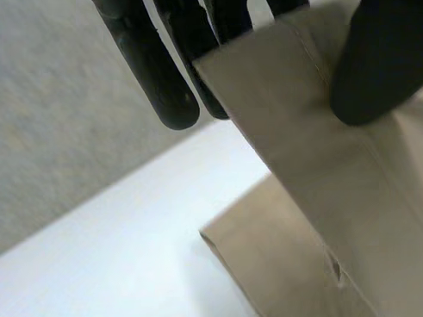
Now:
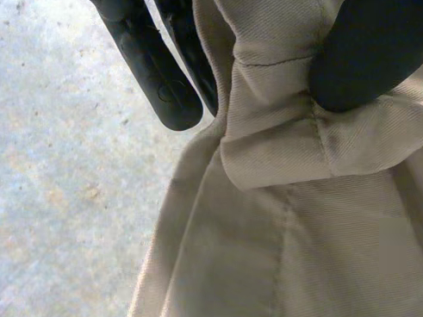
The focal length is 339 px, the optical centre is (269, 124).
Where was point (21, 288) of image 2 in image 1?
out of view
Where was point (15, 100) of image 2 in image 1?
out of view
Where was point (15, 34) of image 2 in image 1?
out of view
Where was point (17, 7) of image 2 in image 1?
out of view
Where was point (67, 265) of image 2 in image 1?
out of view
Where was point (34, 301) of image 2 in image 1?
out of view
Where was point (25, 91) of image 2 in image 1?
out of view
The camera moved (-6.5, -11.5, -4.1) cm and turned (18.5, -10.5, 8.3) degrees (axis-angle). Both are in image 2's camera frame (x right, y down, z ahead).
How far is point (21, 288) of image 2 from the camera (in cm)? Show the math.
In image 1: out of view, so can't triangulate
Estimated depth ~ 55.6 cm
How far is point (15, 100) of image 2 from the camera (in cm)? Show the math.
In image 1: out of view, so can't triangulate
Estimated depth ~ 59.3 cm
